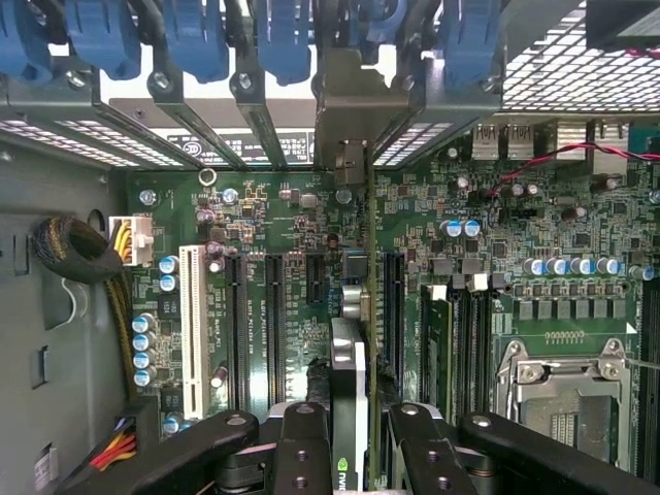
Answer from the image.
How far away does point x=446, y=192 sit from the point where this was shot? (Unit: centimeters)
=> 21.3 centimetres.
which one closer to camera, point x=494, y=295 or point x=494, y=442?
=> Point x=494, y=442.
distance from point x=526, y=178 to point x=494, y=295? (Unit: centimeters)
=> 6.4 centimetres.
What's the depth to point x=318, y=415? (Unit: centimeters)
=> 10.3 centimetres.
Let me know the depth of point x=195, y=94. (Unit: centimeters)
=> 10.1 centimetres.
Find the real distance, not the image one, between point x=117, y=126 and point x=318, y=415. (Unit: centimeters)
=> 10.1 centimetres.
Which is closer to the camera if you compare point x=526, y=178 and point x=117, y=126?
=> Point x=117, y=126.
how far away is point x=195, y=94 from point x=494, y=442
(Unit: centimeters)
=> 10.9 centimetres.
